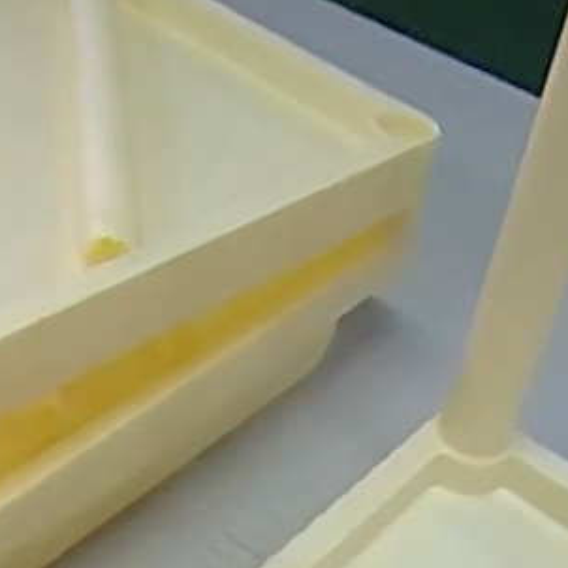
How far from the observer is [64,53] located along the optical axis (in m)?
0.840

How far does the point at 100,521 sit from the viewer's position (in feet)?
2.043

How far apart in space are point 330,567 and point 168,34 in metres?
0.351

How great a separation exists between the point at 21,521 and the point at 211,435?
166 millimetres

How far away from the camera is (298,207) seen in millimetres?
566

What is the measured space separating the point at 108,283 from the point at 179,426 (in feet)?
0.474

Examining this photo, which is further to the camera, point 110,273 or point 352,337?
point 352,337

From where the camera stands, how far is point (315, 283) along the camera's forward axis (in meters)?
0.636

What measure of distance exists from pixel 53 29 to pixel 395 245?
0.296 metres

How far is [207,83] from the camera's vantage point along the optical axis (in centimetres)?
70.2

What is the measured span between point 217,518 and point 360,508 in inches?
6.57

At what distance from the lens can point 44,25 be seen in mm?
804

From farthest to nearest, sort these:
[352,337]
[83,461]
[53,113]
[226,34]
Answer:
[53,113] → [352,337] → [226,34] → [83,461]

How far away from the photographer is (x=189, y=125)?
0.686 metres

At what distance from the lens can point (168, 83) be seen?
68.2 cm

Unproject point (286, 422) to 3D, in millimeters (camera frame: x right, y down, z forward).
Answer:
(2, 88, 731)

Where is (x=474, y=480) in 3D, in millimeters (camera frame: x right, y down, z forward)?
(89, 93, 548)

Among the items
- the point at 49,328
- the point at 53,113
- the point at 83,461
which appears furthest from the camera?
the point at 53,113

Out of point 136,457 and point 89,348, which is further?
point 136,457

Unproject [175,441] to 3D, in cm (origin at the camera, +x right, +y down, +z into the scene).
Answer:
(-5.9, 8.6, 62.2)

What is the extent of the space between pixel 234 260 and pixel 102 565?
20.3cm

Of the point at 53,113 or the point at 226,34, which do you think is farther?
the point at 53,113

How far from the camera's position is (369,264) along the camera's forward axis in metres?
0.695
